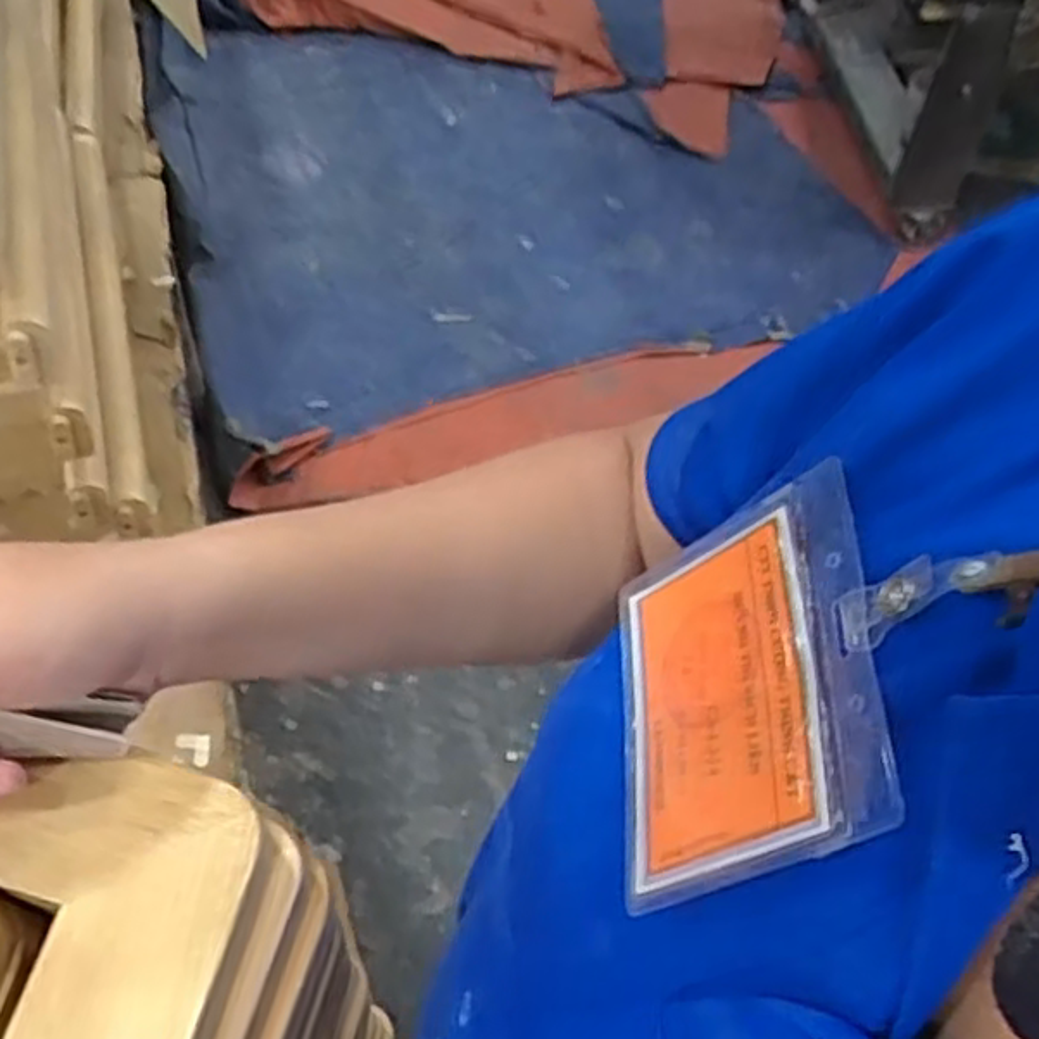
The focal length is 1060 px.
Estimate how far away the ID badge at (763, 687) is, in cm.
27.5
